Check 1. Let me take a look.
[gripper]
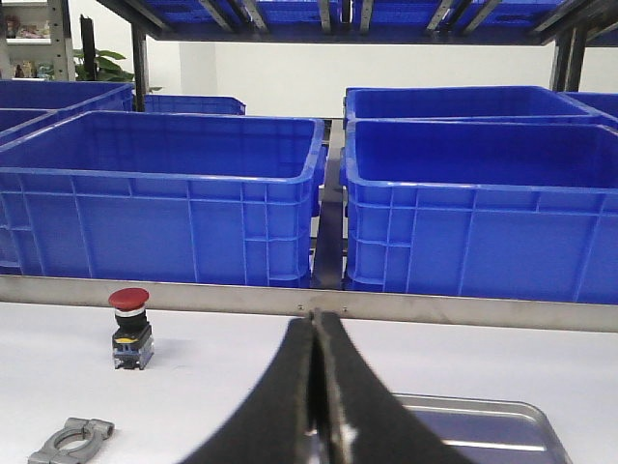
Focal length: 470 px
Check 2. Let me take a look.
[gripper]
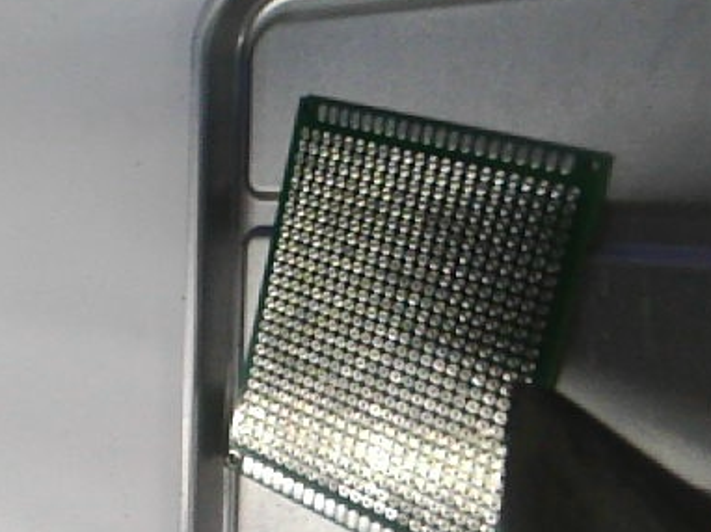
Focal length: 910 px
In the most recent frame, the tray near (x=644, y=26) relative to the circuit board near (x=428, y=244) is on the right.
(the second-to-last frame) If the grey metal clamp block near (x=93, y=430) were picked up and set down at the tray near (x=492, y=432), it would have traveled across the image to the right.
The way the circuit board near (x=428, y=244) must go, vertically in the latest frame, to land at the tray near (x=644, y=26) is up.
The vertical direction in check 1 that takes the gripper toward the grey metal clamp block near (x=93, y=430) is down.
